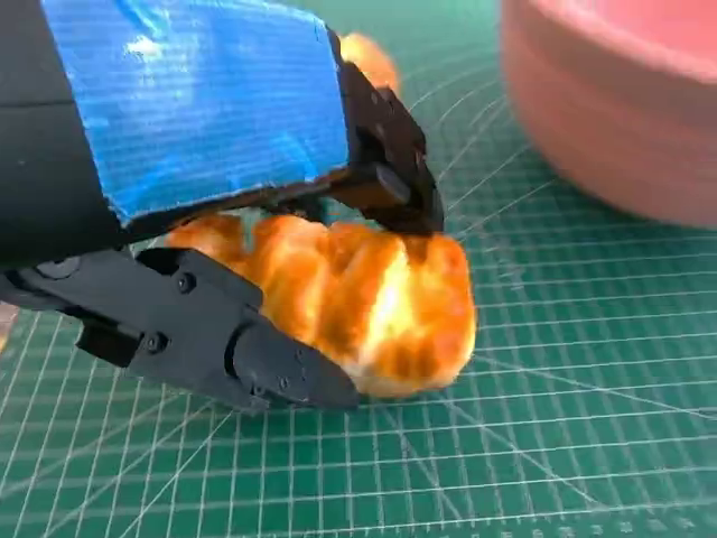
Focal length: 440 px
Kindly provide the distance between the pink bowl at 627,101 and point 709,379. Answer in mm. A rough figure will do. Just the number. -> 106
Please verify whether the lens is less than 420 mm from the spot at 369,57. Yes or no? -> yes
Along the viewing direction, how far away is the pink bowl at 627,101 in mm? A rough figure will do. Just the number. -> 145
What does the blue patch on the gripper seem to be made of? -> It looks like strips of blue adhesive tape.
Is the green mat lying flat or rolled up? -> Lying flat
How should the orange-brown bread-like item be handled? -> Grip it gently, without squashing it.
